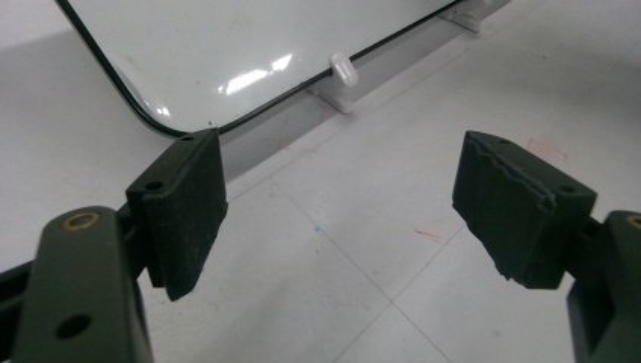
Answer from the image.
Could you tell me how far apart the small white clip at 343,71 and point 460,247 really are? No need to be exact.
Answer:
12cm
Which sits closer to the camera, the small white clip at 343,71 or point 61,58, in this frame?
Answer:
the small white clip at 343,71
Which object has the greater depth, point 115,102 or point 21,217?
Answer:
point 115,102
Give me the depth of point 495,303. No need to be exact.
Answer:
15cm
Figure out whether point 38,35 or point 460,247 is nearer the camera.
Answer:
point 460,247
Say the depth of point 209,153. No need to be exact.
Answer:
10cm
